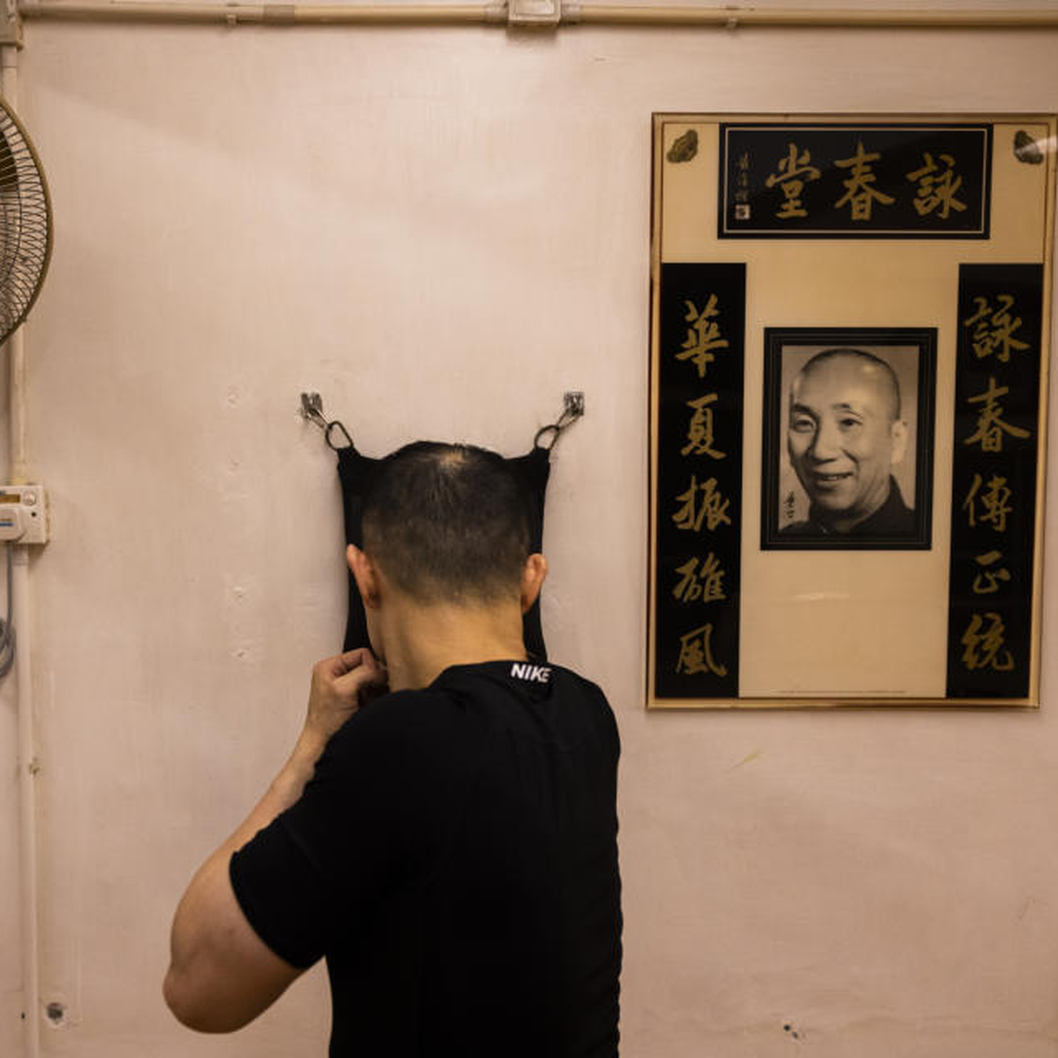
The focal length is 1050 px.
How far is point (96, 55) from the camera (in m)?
1.32
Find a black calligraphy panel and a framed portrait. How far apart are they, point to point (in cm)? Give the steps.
Black calligraphy panel: pixel (698, 481), depth ≈ 134.2 cm
Framed portrait: pixel (850, 407), depth ≈ 133.7 cm
Gap in the image plane ≈ 21.5 cm
Depth gap = 134.2 − 133.7 = 0.5 cm
Distance = √(gap in the image plane² + depth gap²) = √(21.5² + 0.5²) = 21.5 cm
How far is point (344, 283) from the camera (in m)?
1.33
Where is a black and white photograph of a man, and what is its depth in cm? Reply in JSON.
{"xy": [847, 438], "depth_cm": 133.9}
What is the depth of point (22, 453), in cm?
133.6
